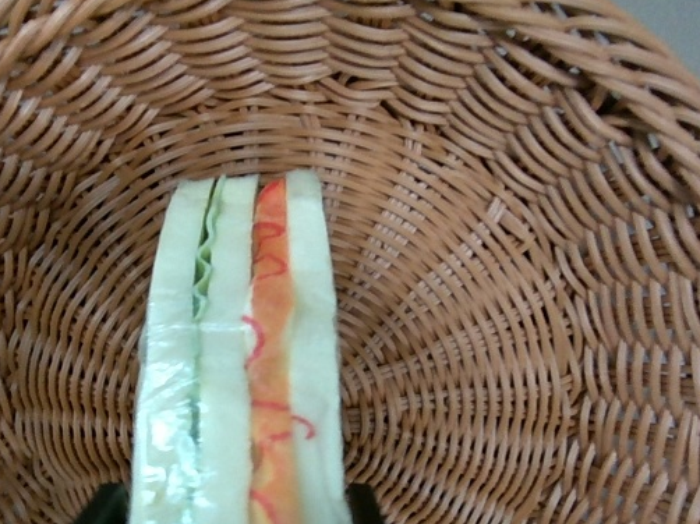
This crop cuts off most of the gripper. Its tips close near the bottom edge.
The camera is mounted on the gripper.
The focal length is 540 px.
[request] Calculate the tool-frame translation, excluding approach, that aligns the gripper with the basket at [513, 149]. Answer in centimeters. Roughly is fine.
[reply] right: 9cm, up: 11cm
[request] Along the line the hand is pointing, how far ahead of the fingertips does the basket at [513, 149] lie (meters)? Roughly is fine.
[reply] 0.02m
